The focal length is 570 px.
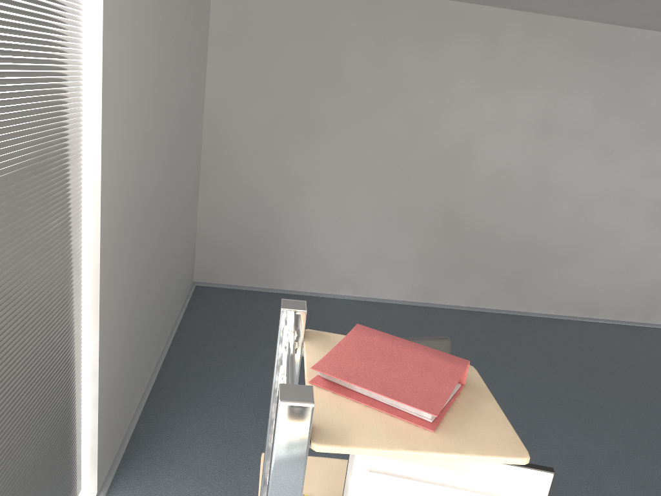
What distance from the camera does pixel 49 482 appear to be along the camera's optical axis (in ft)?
7.76

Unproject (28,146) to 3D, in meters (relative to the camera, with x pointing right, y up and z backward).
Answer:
(-0.98, 0.33, -1.85)

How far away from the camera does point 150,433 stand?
3.47m

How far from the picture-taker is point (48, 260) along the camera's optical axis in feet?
6.95

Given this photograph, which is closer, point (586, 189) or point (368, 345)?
point (368, 345)

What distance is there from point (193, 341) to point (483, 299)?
3.13 metres

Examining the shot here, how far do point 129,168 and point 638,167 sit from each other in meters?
5.10

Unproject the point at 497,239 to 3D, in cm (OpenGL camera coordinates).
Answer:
(173, 9, -594)

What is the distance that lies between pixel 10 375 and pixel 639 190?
592cm

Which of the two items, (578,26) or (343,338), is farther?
(578,26)

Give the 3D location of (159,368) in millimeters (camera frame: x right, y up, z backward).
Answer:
(-1248, -880, -4183)

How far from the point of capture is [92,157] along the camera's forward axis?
2399 millimetres

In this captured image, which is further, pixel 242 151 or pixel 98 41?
pixel 242 151

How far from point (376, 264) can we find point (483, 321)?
125cm

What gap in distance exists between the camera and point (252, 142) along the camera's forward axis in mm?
5474

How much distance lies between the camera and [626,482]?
3.60 m

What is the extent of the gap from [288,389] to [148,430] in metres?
2.66

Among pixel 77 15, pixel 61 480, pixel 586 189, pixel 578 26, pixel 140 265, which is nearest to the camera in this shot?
pixel 77 15

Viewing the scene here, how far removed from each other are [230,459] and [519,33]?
14.7 feet

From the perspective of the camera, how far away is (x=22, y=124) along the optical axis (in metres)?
1.80

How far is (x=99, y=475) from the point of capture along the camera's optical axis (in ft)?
9.51

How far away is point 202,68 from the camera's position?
4.98 m

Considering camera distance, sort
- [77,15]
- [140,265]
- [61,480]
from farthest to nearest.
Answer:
[140,265] → [61,480] → [77,15]
